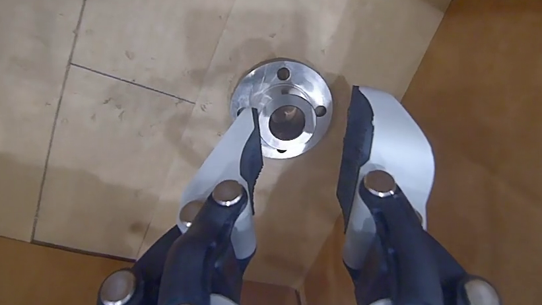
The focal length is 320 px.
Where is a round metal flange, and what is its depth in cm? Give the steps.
Location: (292, 99)
Edge pixels: (252, 69), (316, 143)
Apparent size = √((316 − 252)² + (143 − 69)²) = 98 px
True size ≈ 5.3 cm
Distance from the camera = focal length × true size / apparent size = 320 × 5.3 / 98 = 17.3 cm
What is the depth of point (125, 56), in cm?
15.2
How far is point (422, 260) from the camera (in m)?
0.070
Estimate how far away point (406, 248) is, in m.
0.073
